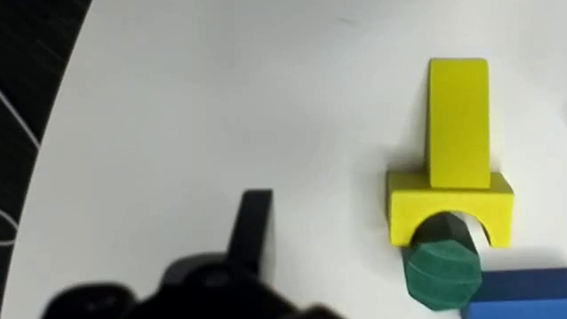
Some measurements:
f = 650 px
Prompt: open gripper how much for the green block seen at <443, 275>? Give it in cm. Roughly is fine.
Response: Maybe 4 centimeters.

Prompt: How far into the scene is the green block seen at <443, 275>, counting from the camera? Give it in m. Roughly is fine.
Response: It's about 0.32 meters away.

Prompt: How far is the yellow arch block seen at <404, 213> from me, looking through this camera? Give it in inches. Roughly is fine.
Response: It's roughly 13 inches from the lens.

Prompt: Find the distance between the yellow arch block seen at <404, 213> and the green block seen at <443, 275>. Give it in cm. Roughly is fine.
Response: 4 centimeters

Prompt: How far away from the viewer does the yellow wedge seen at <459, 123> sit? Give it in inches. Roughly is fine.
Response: The camera is 13 inches from the yellow wedge seen at <459, 123>.

